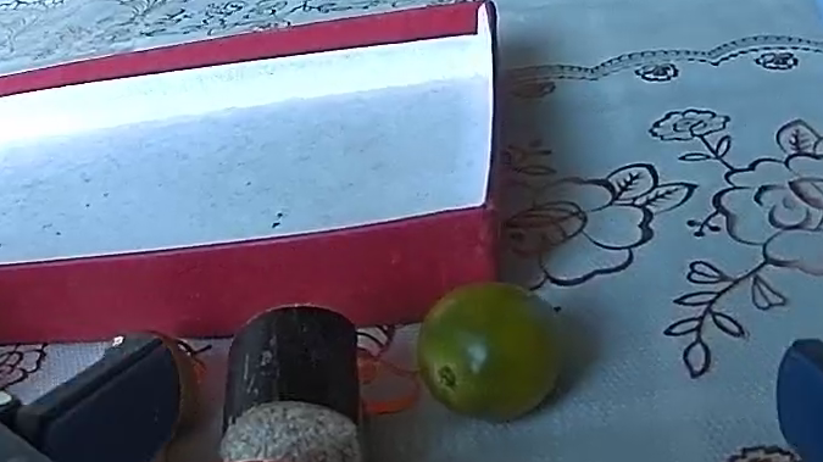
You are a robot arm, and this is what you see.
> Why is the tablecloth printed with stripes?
It isn't striped; the tablecloth has a pattern of flowers and leaves.
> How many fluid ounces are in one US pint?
16 US fluid ounces
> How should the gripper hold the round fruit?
Gently, around its sides, so it doesn't roll or bruise.
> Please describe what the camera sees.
A red box with a white inside lies open on a pale tablecloth with a floral pattern. In front of it are a round green fruit and a dark cylinder with a speckled, lighter end. Dark blue parts, probably the gripper's fingers, show at the lower left and right edges.
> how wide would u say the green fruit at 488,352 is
Approximately 35 millimetres
